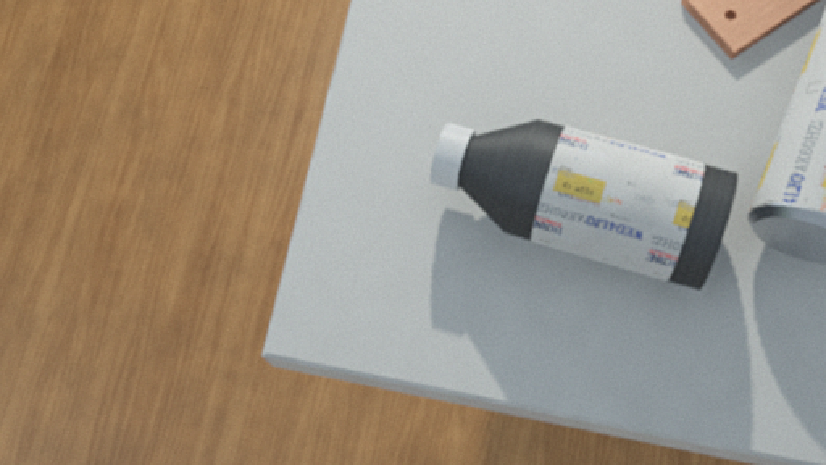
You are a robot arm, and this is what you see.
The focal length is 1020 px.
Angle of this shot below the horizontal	71°
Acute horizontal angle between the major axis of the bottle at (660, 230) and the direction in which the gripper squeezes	18°
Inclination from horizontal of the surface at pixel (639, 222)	31°
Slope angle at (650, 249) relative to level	55°
